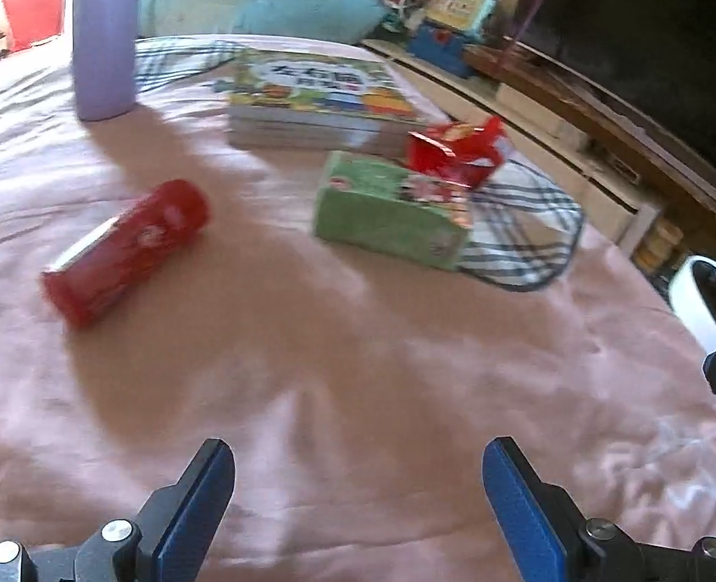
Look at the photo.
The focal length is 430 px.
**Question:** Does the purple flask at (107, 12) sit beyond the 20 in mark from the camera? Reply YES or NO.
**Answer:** NO

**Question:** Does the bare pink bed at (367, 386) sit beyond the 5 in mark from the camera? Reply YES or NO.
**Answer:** YES

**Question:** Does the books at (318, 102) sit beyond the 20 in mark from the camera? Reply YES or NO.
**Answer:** NO

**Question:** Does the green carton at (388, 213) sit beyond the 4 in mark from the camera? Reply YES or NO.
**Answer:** YES

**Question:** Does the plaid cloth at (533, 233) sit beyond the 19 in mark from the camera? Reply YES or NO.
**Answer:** NO

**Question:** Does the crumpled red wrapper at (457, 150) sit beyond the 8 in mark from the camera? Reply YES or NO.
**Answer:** YES

